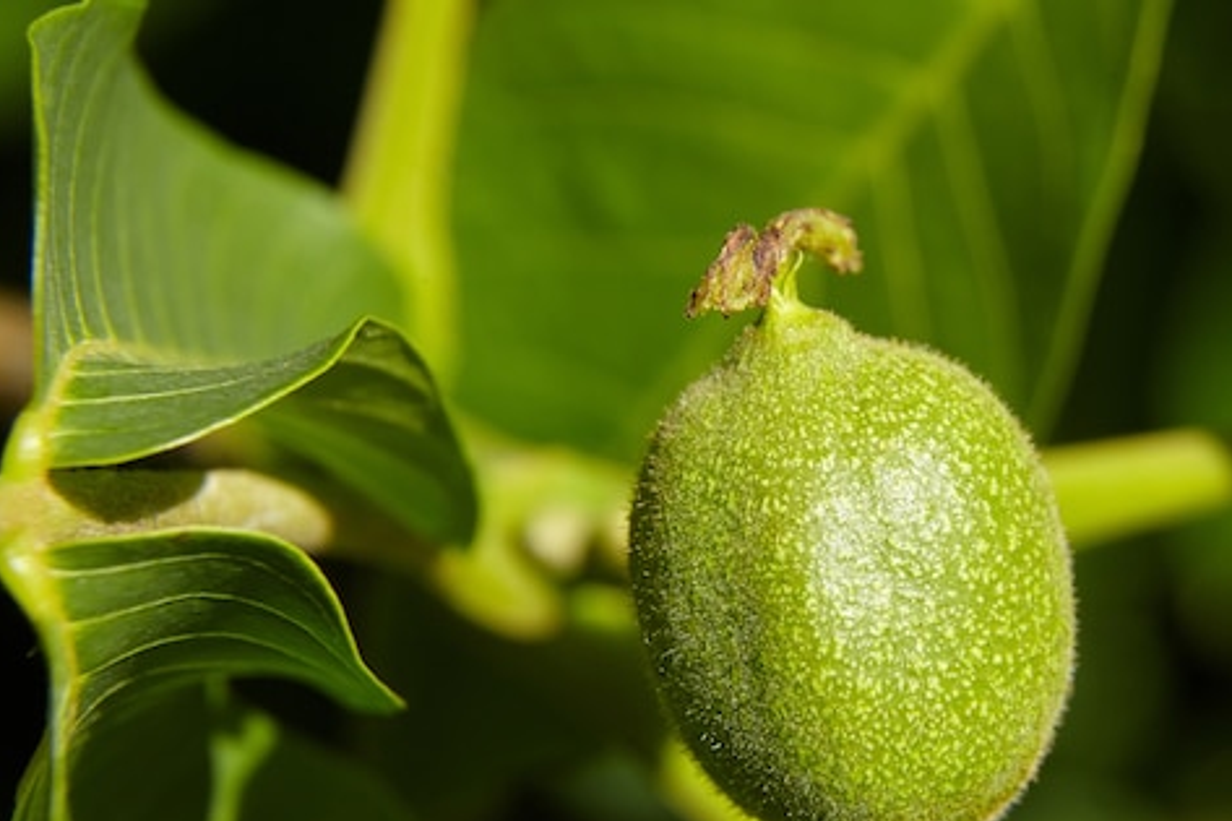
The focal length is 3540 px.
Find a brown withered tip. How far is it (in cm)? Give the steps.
Position in the image: (772, 259)
Edges: (683, 311), (850, 222)
Size in pixels = √((850 - 683)² + (311 - 222)²) = 189 px
True size ≈ 1.1 cm
Depth = focal length × true size / size in pixels = 3540 × 1.1 / 189 = 20.6 cm
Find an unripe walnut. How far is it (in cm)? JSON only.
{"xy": [850, 585], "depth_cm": 19.2}
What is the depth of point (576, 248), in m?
0.285
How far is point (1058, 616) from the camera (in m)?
0.198
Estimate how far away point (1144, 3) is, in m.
0.262
